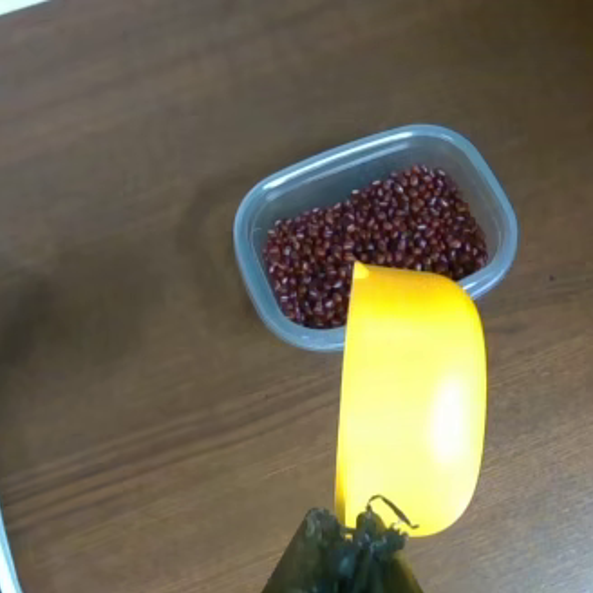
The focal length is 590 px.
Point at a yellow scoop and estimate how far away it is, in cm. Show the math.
Pixel: (413, 413)
Endpoints: (405, 513), (421, 274)
Size in the image = sqrt((421 - 405)**2 + (513 - 274)**2) = 240 px
Actual size ~ 4.5 cm
Depth = focal length * actual size / size in the image = 590 * 4.5 / 240 = 11.1 cm
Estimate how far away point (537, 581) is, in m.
0.350
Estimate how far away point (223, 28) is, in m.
0.494
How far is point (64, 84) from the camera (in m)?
0.476
